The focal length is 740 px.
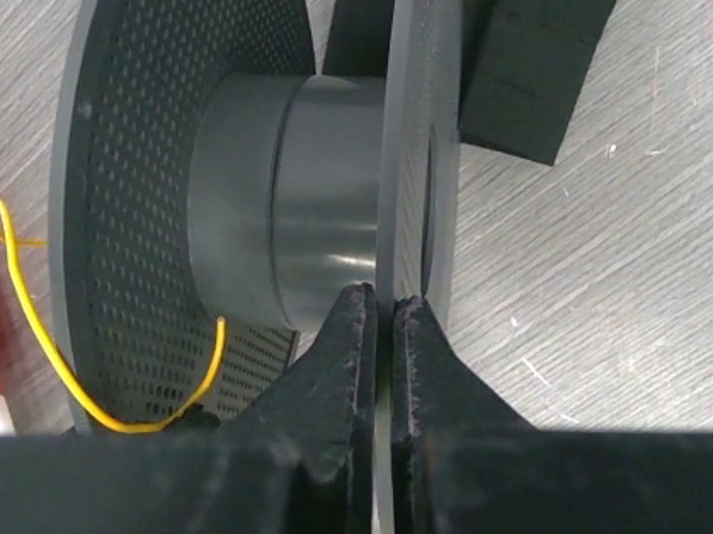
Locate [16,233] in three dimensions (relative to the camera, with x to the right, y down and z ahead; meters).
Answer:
(-0.177, -0.018, 0.394)

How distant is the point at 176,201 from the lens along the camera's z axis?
0.594 feet

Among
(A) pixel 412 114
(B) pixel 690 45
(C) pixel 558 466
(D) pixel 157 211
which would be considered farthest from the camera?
(B) pixel 690 45

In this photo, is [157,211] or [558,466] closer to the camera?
[558,466]

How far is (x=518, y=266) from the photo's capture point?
0.325 metres

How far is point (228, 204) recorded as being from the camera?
185mm

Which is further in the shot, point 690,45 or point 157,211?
point 690,45

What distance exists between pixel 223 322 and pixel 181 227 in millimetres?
32

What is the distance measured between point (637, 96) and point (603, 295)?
8.6 centimetres

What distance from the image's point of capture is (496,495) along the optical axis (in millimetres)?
34

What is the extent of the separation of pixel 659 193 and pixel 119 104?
22.8cm

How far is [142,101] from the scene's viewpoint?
0.165 metres

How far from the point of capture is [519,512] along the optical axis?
0.033 metres

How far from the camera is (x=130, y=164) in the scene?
0.536ft

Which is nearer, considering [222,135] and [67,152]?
[67,152]

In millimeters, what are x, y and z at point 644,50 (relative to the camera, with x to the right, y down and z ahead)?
(119, -89, 291)

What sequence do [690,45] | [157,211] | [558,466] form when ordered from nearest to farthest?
[558,466] < [157,211] < [690,45]

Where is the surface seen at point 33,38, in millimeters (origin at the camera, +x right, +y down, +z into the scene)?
(-160, -114, 368)

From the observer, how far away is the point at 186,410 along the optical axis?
188 mm

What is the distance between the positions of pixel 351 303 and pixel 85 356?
0.059 meters

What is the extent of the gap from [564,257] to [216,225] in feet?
0.600

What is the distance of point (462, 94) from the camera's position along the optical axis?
0.303 metres
